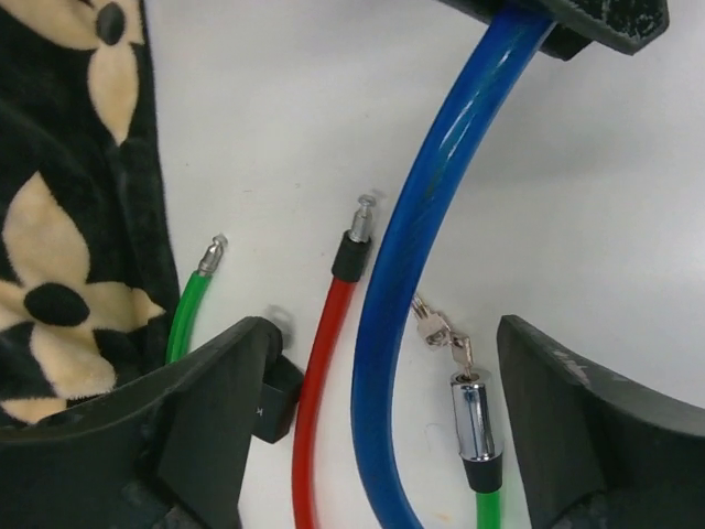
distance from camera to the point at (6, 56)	12 inches
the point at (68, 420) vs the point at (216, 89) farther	The point at (216, 89)
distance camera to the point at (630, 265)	7 inches
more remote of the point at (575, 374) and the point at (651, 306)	The point at (651, 306)
